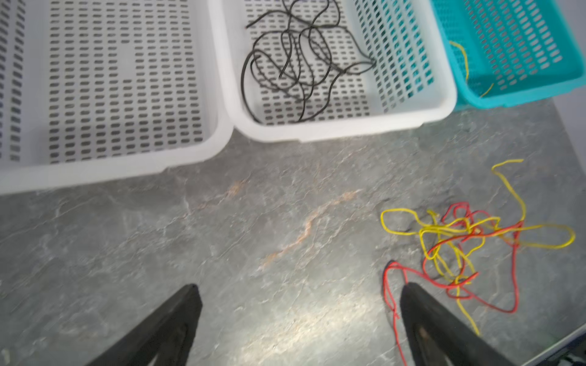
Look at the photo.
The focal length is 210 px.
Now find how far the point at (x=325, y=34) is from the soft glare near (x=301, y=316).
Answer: about 40 cm
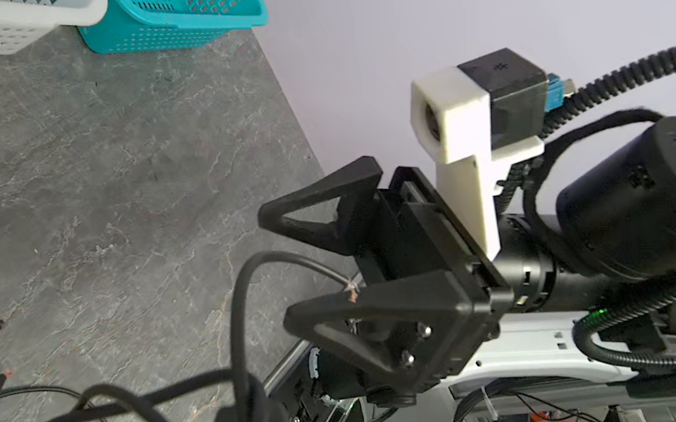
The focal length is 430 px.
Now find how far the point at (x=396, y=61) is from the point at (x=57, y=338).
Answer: about 61 cm
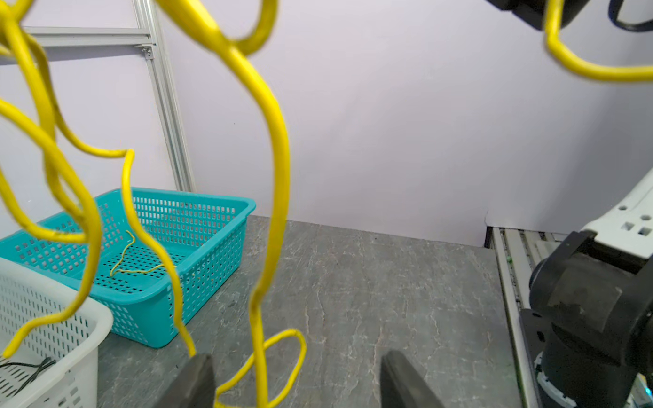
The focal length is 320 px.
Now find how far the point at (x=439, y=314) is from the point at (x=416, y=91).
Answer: about 35 cm
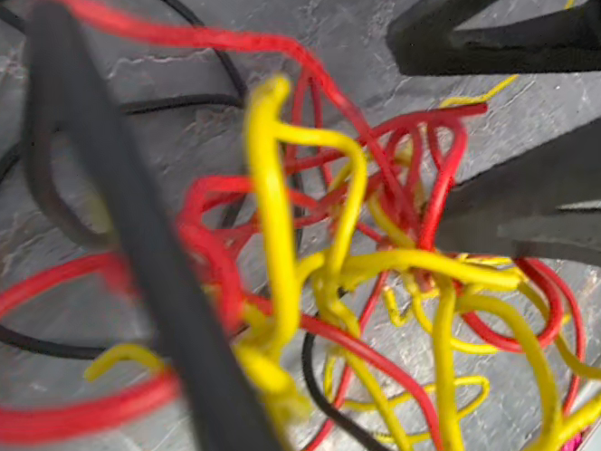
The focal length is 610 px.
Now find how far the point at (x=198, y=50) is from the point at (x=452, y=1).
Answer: about 11 cm
